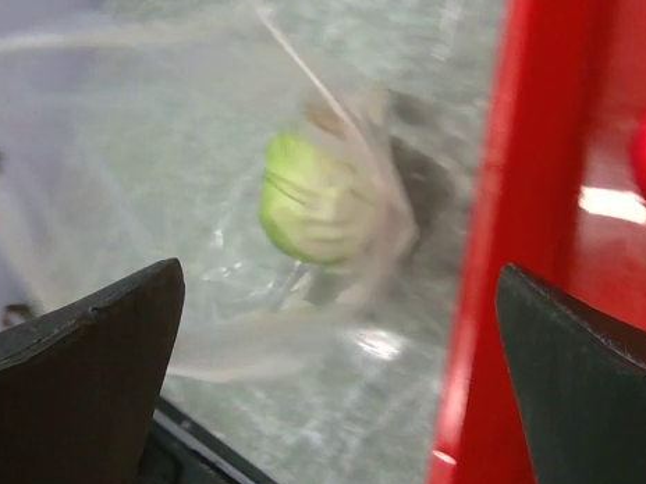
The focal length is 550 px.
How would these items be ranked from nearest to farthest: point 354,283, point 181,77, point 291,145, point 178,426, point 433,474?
point 433,474, point 291,145, point 354,283, point 178,426, point 181,77

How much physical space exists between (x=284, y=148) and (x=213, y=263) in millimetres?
194

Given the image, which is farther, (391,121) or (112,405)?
(391,121)

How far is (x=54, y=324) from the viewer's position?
0.102 meters

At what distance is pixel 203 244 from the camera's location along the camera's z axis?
0.516m

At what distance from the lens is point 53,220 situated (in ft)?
2.308

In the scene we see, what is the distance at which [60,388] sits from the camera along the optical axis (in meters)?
0.094

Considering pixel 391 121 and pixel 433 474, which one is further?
pixel 391 121

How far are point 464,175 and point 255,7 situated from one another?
10.93 inches

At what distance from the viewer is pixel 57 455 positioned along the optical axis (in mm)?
94

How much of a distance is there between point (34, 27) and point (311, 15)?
0.408 m

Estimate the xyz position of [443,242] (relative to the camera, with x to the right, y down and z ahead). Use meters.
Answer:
(0.081, 0.000, 0.364)

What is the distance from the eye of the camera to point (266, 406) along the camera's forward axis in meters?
0.450

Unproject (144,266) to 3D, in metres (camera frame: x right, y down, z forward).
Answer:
(-0.182, 0.024, 0.573)

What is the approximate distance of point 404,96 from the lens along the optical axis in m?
0.392

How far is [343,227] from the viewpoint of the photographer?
335mm

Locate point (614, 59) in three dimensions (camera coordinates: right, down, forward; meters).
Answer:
(0.168, -0.105, 0.299)

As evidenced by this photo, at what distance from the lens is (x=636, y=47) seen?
292mm

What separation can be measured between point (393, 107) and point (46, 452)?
1.138 feet

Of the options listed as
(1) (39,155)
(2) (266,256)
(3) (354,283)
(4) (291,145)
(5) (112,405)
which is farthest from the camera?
(1) (39,155)

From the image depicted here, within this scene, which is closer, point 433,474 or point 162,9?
point 433,474

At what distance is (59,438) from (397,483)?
1.042ft

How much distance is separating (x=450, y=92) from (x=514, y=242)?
138 millimetres
